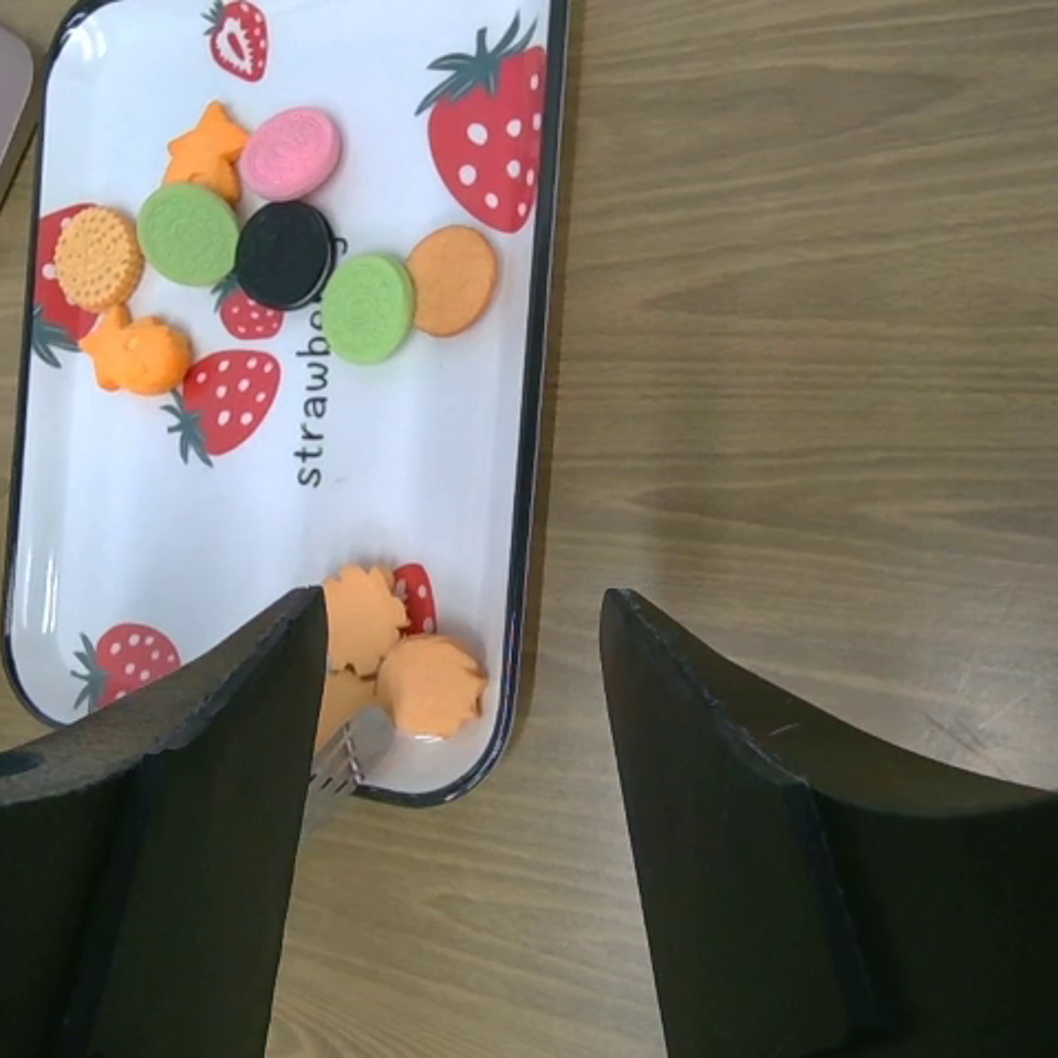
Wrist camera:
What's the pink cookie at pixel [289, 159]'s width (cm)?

4.4

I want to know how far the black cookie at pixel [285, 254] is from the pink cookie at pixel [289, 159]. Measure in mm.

39

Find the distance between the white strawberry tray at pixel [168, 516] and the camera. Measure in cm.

39.4

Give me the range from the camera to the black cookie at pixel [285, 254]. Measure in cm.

36.1

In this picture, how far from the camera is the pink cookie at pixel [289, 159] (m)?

0.359

